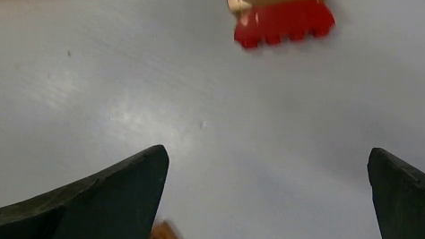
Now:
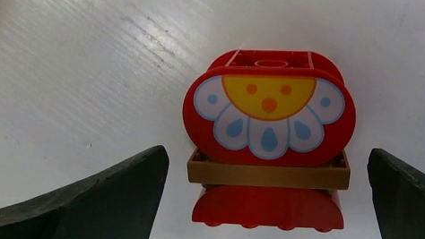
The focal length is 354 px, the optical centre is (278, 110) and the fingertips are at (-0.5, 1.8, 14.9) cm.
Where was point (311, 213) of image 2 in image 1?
[309, 18]
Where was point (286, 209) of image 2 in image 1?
[293, 19]
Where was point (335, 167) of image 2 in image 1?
out of view
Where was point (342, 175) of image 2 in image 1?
out of view
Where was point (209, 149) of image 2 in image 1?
out of view
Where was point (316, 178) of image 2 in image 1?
out of view
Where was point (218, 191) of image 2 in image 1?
[249, 14]
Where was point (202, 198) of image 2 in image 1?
[239, 22]
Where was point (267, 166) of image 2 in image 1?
out of view
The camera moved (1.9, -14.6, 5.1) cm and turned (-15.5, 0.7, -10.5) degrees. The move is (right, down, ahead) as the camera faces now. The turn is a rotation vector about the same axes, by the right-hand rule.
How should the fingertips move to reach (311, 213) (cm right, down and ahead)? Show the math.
In image 1: (309, 18)
Lens distortion: small
Without the rotation = (309, 18) rotated by (15.5, -0.7, 10.5) degrees = (336, -86)
Parallax in y = -86 − 213 = -299 px
Pixels from centre = -86 − 110 = -196 px
Depth = (focal length × move down − pixels from centre × move ahead) ÷ parallax = (354 × (-14.6) − (-196) × 5.1) ÷ (-299) = (-5168.4 − (-999.6)) ÷ (-299) = -4168.8 ÷ (-299) = 13.9 cm
Right of the camera = (x − centre x) × depth ÷ focal length = (311 − 278) × 13.9 ÷ 354 = 1.3 cm
Down from the camera = (y − centre y) × depth ÷ focal length = (213 − 110) × 13.9 ÷ 354 = 4.0 cm
Offset = (right, down, depth) − fingertips = (1.3, 4.0, 13.9) − (-0.5, 1.8, 14.9) = (1.8, 2.2, -1.0) cm
Between the fingers? yes
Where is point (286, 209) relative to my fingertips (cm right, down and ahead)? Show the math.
In image 1: (293, 19)
Lens distortion: small
Without the rotation = (293, 19) rotated by (15.5, -0.7, 10.5) degrees = (318, -88)
Parallax in y = -88 − 209 = -297 px
Pixels from centre = -88 − 110 = -198 px
Depth = (focal length × move down − pixels from centre × move ahead) ÷ parallax = (354 × (-14.6) − (-198) × 5.1) ÷ (-297) = (-5168.4 − (-1009.8)) ÷ (-297) = -4158.6 ÷ (-297) = 14.0 cm
Right of the camera = (x − centre x) × depth ÷ focal length = (286 − 278) × 14.0 ÷ 354 = 0.3 cm
Down from the camera = (y − centre y) × depth ÷ focal length = (209 − 110) × 14.0 ÷ 354 = 3.9 cm
Offset = (right, down, depth) − fingertips = (0.3, 3.9, 14.0) − (-0.5, 1.8, 14.9) = (0.8, 2.1, -0.9) cm
Between the fingers? yes
